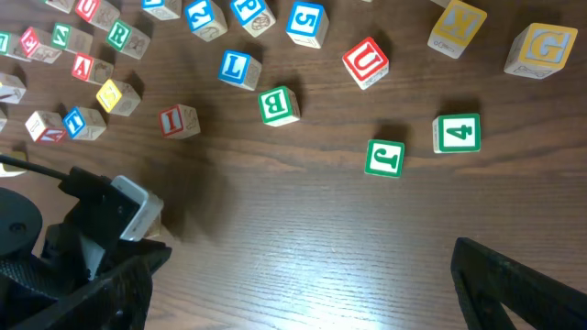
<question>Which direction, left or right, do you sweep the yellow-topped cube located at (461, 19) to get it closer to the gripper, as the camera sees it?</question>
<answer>left</answer>
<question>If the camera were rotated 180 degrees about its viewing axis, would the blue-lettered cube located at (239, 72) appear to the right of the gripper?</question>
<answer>yes</answer>
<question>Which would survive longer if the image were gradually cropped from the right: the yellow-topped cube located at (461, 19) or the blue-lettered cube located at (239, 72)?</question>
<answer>the blue-lettered cube</answer>
